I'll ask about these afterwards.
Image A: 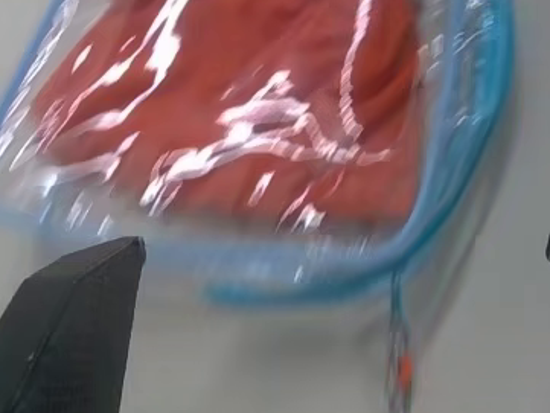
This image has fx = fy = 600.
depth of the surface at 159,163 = 23.8 cm
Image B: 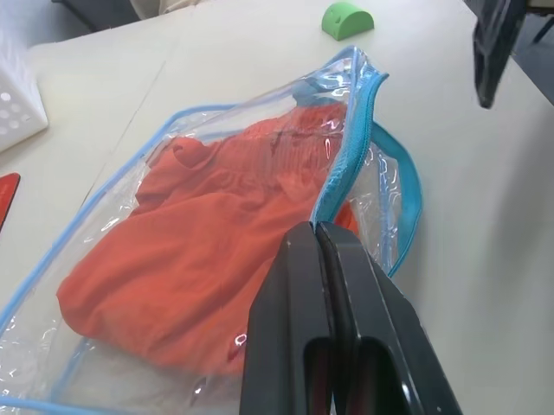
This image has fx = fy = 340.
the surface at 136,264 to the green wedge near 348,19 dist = 37.4 cm
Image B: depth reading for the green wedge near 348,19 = 40.2 cm
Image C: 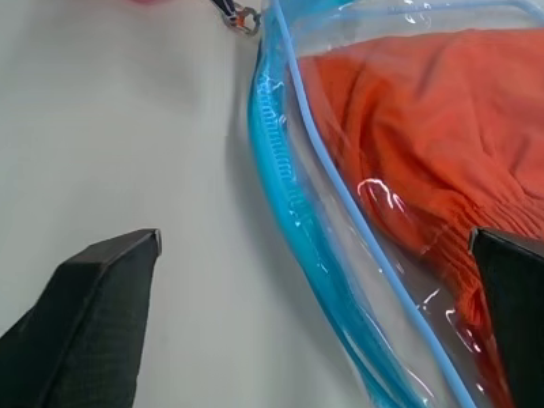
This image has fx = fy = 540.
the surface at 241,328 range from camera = 17.9 cm
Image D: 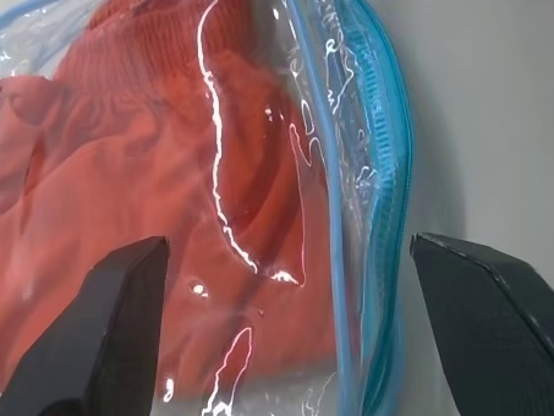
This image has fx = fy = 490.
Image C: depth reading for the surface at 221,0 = 21.4 cm
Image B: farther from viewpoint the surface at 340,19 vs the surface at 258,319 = the surface at 340,19
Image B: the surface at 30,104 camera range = 43.1 cm
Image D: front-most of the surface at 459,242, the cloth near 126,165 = the surface at 459,242
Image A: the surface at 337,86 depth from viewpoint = 23.3 cm
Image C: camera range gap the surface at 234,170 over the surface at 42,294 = 15.1 cm
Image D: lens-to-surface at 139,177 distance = 17.5 cm
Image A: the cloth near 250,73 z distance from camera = 24.6 cm
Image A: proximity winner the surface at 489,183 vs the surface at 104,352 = the surface at 104,352
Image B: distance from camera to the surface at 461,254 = 19.2 cm
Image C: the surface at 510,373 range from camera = 8.6 cm
